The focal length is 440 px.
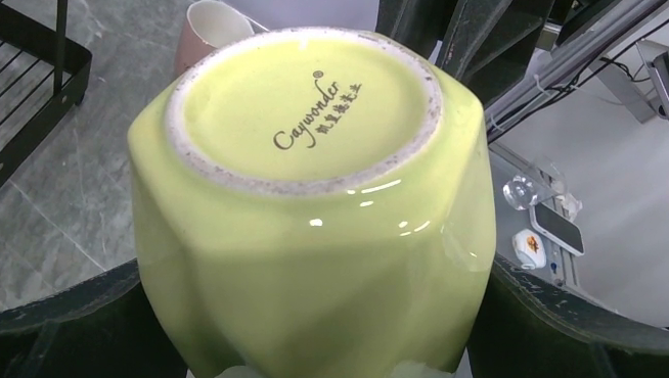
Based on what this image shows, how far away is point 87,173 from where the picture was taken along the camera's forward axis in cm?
48.0

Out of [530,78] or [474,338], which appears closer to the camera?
[474,338]

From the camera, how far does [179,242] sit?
66mm

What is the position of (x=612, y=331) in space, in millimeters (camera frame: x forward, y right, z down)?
(66, 43, 22)

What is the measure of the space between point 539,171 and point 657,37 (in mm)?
377

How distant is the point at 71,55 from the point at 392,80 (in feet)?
1.673

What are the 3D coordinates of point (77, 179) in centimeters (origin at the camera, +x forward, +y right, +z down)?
(47.2, -26.9, -1.0)

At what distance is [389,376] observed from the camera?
0.263ft

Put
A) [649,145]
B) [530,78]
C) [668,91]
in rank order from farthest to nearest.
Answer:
[649,145], [530,78], [668,91]

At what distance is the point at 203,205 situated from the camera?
0.209ft

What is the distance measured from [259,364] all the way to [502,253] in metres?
0.762

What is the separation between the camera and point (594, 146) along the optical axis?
3.246 feet

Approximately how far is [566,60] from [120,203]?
69.4 centimetres

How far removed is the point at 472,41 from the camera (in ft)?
0.417

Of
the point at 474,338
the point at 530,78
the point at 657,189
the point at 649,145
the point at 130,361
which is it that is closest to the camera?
the point at 130,361

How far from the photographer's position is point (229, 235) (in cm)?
6.2

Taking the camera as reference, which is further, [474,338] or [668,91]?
[668,91]

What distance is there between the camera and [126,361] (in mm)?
88

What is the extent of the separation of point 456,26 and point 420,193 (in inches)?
3.22

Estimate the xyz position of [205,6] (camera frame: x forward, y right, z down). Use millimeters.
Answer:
(539, -156, -221)

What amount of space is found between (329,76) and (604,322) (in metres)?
0.065

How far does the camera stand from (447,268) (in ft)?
0.245

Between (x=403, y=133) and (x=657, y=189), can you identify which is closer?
(x=403, y=133)
